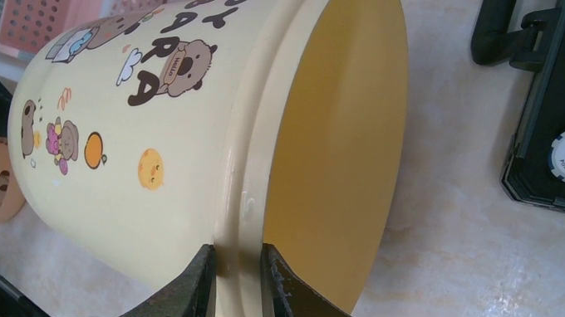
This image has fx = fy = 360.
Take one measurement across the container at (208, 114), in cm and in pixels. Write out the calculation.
Real size ≈ 28.8 cm
Opposite edges: (17, 178), (395, 178)
Apparent size = 395 - 17 = 378 px
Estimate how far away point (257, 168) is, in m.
0.13
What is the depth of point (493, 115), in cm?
29.2
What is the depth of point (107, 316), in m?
0.49
